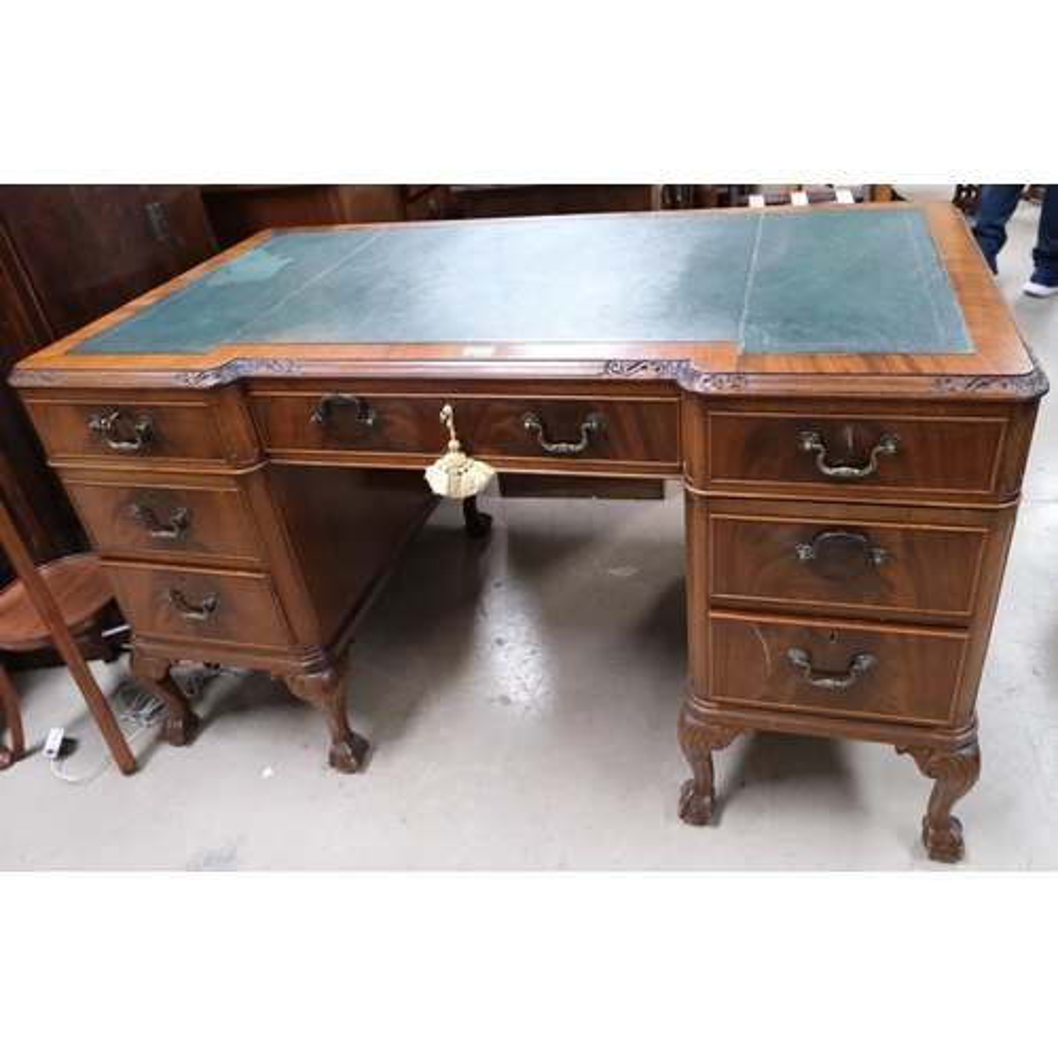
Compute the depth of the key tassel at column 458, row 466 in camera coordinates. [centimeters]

183.6 centimeters.

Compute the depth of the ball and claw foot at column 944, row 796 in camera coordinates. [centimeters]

193.2 centimeters.

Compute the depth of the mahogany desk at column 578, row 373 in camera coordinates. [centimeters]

173.0 centimeters.

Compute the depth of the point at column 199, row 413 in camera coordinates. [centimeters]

189.0 centimeters.

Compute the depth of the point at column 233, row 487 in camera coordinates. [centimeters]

196.2 centimeters.

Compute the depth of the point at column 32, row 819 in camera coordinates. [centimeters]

228.1 centimeters.

